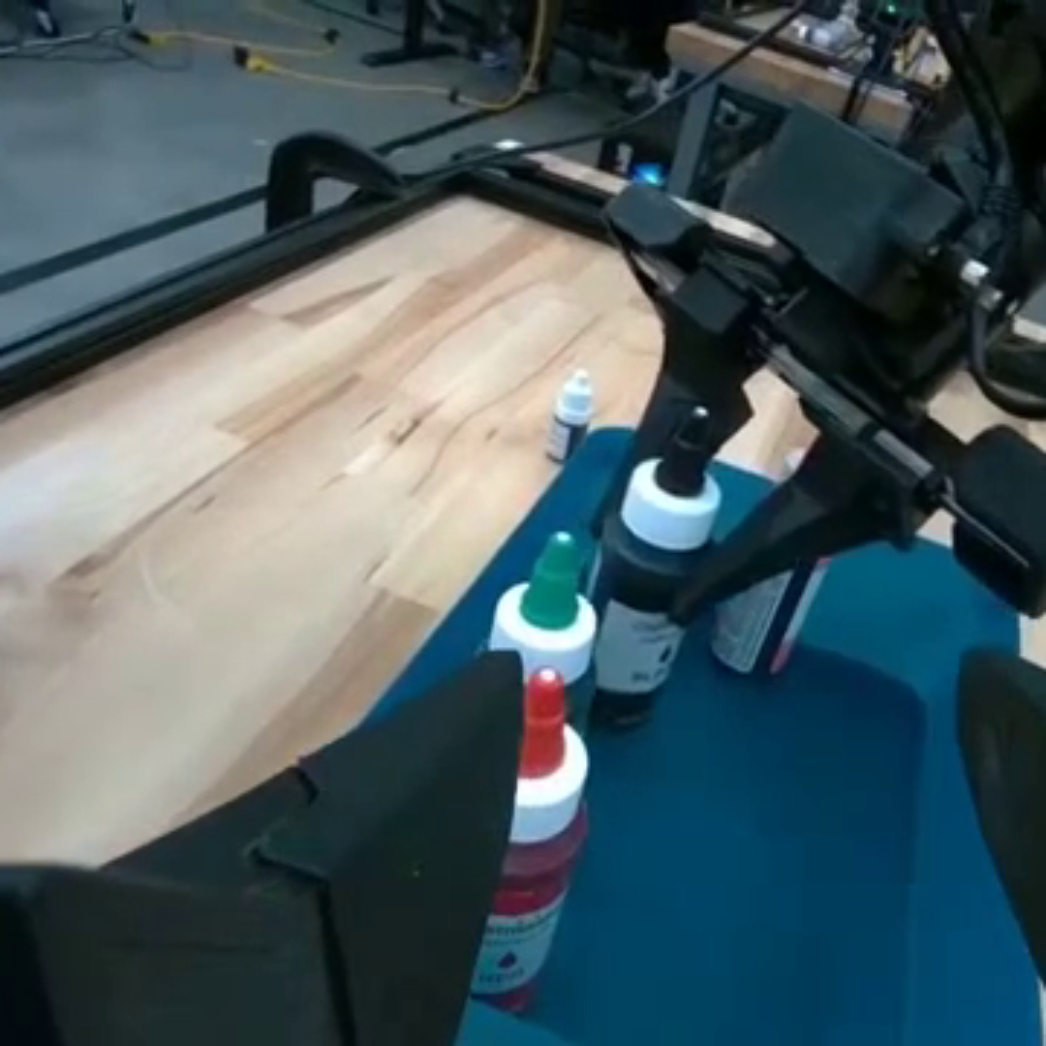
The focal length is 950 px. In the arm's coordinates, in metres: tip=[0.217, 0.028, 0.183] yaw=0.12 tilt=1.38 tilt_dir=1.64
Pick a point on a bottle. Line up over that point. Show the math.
Bottle: at (652, 541)
Where the gripper would land: below the image
Gap right in the image ≈ 0.008 m
Gap up in the image ≈ 0.162 m
Image right, in the arm's axes = (cos(yaw), sin(yaw)) = (cos(0.12), sin(0.12)) = (0.993, 0.120)
Image up, in the arm's axes = (-sin(yaw), cos(yaw)) = (-0.120, 0.993)
Move = gap right × image right + gap up × image up = 0.008 × (0.993, 0.120) + 0.162 × (-0.120, 0.993) = (-0.011, 0.162) m
New position = tip + move = (0.217, 0.028) + (-0.011, 0.162) = (0.206, 0.190) m
Length of the move = √((-0.011)² + 0.162²) = 0.162 m
Already lined up (within 0.02 m)? 0.162 ≥ 0.02, so no
